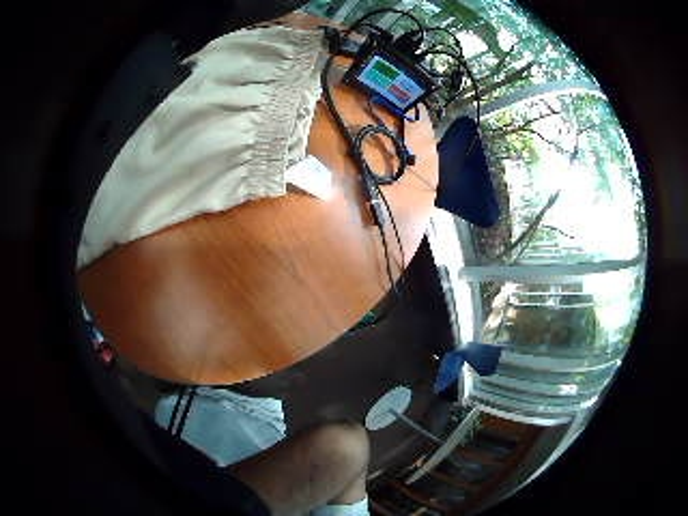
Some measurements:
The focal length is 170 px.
So how far away from us is the spot at (330, 228) in this picture? A rough figure will do. Answer in a sentence. Along the camera's viewing axis, the spot at (330, 228) is 19 centimetres out.
How far apart are the spot at (295, 289) and the spot at (388, 192) in real space, point to point? A rough figure will do. Answer in a sentence. As the crow flies, the spot at (295, 289) to the spot at (388, 192) is 18 centimetres.
please estimate depth for the spot at (228, 282)
A rough figure will do. Tell me briefly. The spot at (228, 282) is at a depth of 14 centimetres.
Which of the spot at (209, 190) or the spot at (295, 289) is the shorter distance from the camera? Answer in a sentence. Of the two, the spot at (209, 190) and the spot at (295, 289), the one nearest the camera is the spot at (209, 190).
Depth ordering question: the spot at (388, 192) in front of the spot at (233, 308) relative to the camera? No.
Checking: how far is the spot at (398, 134) from the spot at (209, 190)? A rough figure will do. Answer in a sentence. Between the spot at (398, 134) and the spot at (209, 190), the distance is 30 centimetres.
distance from camera to the spot at (398, 134)? A rough figure will do. Answer in a sentence. The z-distance from the camera to the spot at (398, 134) is 27 centimetres.
How far is it from the spot at (228, 282) over to the spot at (233, 308)? A rough figure will do. Answer in a sentence. A string stretched from the spot at (228, 282) to the spot at (233, 308) would measure 3 centimetres.
